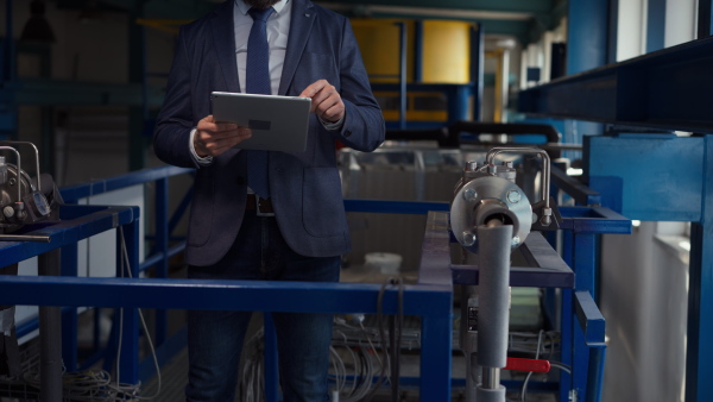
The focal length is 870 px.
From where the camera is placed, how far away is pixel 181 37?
2379mm

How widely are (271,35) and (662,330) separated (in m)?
3.14

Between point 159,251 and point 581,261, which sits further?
point 159,251

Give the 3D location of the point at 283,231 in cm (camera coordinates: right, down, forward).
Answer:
(-18, 8, 219)

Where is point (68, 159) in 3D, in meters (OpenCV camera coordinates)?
(-5.26, -0.75, 15.80)

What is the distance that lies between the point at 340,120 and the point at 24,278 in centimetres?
87

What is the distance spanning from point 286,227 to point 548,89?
4.53 m

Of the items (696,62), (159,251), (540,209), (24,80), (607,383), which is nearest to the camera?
(540,209)

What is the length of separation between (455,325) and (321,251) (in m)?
1.67

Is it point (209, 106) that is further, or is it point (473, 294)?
point (209, 106)

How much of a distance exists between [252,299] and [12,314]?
990mm

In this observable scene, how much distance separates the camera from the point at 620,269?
19.7 feet

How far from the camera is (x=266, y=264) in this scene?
223 cm

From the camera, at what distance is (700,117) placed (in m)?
2.56

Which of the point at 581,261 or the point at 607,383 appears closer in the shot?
the point at 581,261

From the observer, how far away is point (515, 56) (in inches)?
826

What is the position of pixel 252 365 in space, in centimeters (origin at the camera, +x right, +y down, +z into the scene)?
(-42, 66, 348)

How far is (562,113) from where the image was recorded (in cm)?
555

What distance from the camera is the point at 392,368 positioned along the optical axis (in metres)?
1.66

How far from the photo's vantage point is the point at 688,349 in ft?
10.4

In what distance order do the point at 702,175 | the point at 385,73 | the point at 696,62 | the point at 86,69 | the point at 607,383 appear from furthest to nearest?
the point at 86,69 > the point at 385,73 > the point at 607,383 > the point at 702,175 > the point at 696,62

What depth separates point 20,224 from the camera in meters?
2.14

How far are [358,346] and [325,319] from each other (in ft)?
4.86
